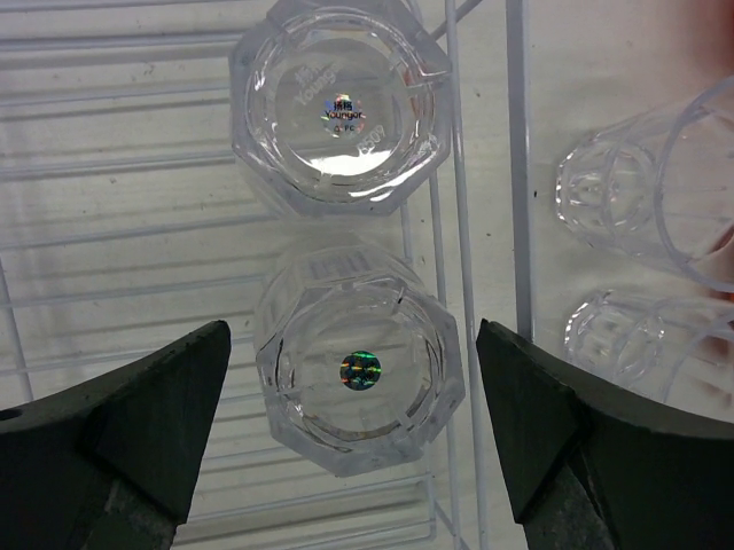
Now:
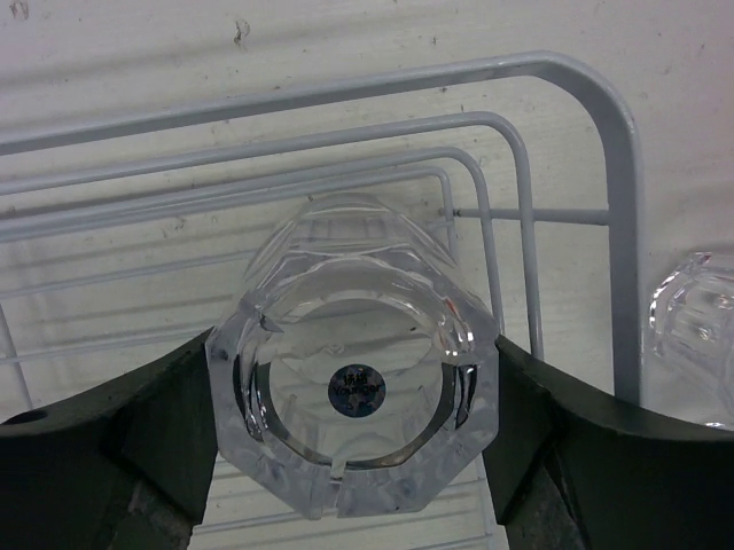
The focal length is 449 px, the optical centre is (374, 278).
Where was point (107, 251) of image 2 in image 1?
[73, 90]
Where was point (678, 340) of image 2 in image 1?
[580, 209]
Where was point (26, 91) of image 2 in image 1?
out of view
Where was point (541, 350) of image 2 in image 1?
[468, 208]
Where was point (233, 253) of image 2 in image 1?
[197, 101]
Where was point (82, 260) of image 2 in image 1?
[47, 97]
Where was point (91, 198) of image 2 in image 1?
[60, 36]
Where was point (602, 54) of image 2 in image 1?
out of view
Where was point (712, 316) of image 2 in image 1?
[607, 189]
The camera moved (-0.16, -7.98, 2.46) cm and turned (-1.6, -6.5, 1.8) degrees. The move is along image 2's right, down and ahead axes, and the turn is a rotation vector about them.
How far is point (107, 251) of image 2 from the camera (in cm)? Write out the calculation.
In image 1: (73, 90)
Lens distortion: small
Corrected for the turn = (73, 90) rotated by (1.6, 6.5, -1.8) degrees = (134, 96)
Disparity in y = 96 - 251 = -155 px
Pixels from centre = 96 - 278 = -182 px
Depth = (focal length * move down - pixels from centre * move ahead) / disparity = (449 * (-7.98) - (-182) * 2.46) / (-155) = (-3583.02 - (-447.72)) / (-155) = -3135.3 / (-155) = 20.2 cm
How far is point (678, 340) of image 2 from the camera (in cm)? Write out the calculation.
In image 1: (580, 209)
Lens distortion: small
Corrected for the turn = (580, 209) rotated by (1.6, 6.5, -1.8) degrees = (644, 184)
Disparity in y = 184 - 340 = -156 px
Pixels from centre = 184 - 278 = -94 px
Depth = (focal length * move down - pixels from centre * move ahead) / disparity = (449 * (-7.98) - (-94) * 2.46) / (-156) = (-3583.02 - (-231.24)) / (-156) = -3351.78 / (-156) = 21.5 cm
